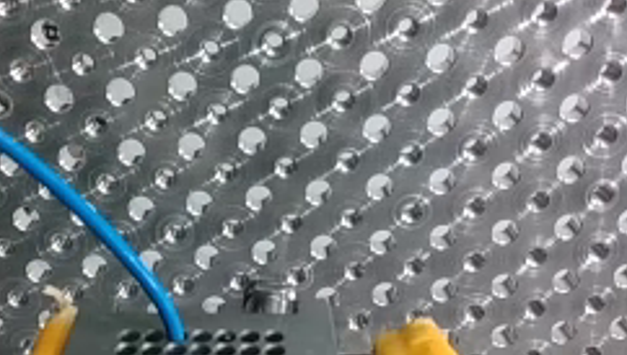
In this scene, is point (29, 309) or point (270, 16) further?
point (29, 309)

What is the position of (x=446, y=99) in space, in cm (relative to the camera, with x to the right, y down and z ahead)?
(4.1, -2.4, 25.2)

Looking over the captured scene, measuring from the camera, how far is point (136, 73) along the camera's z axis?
9.62 inches

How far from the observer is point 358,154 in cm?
25.7

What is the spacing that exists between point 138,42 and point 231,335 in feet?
0.457

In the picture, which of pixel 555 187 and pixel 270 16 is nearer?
pixel 270 16

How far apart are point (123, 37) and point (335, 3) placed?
0.066 meters

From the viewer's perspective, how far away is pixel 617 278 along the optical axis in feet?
0.905

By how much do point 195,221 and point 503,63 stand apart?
11.0 centimetres

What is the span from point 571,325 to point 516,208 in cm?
5.0

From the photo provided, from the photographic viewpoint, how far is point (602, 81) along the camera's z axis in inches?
9.94

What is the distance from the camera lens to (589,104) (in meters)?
0.255

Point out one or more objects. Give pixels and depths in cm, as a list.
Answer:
- connector [200, 348]: 12.2 cm

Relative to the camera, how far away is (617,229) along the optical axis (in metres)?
0.269

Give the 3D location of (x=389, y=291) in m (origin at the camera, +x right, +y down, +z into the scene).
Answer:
(0.027, 0.040, 0.275)

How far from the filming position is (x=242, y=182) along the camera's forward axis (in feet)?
0.846

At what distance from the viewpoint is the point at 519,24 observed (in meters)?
0.245
